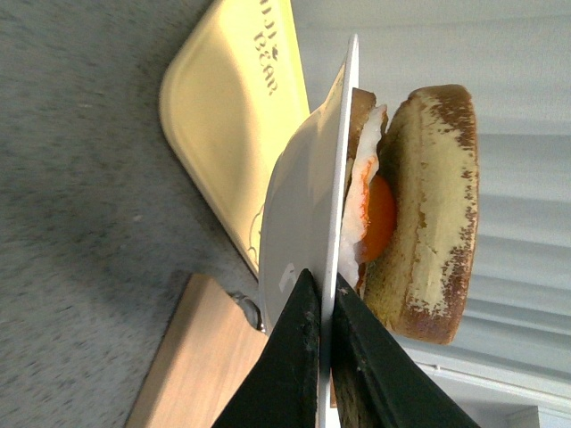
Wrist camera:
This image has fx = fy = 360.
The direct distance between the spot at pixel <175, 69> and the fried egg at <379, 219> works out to 160 mm.
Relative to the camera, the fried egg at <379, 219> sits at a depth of 122 mm.
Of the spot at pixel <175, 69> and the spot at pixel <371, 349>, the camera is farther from the spot at pixel <175, 69>.
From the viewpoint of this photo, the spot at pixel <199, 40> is 228 mm away.
